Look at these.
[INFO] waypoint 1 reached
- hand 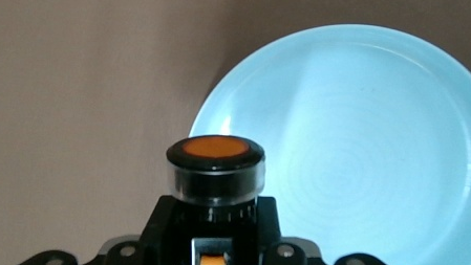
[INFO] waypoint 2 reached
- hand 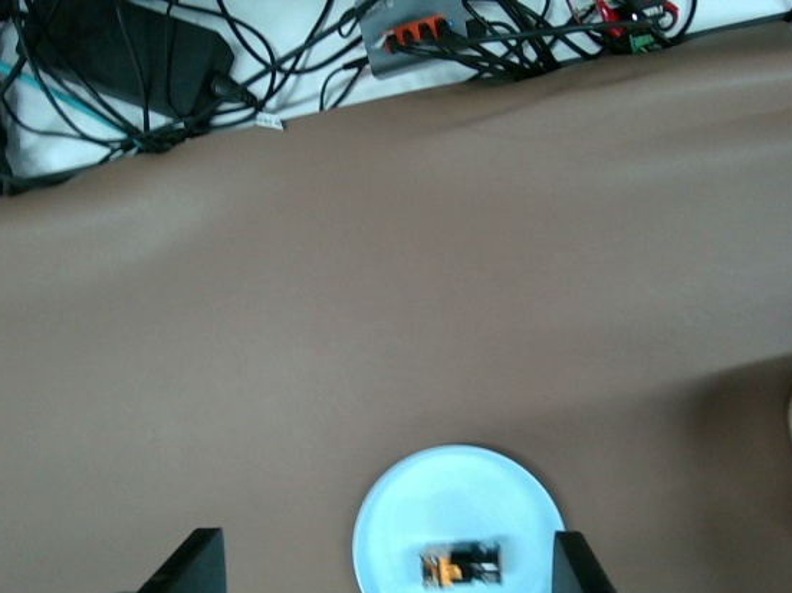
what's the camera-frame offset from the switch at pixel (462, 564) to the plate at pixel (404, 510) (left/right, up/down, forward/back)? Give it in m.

Left 0.049 m, up 0.038 m, forward 0.030 m

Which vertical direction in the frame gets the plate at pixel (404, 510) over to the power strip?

Up

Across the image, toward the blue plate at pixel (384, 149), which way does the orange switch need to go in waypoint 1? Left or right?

Right

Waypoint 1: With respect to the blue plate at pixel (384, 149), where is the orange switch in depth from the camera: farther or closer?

Closer

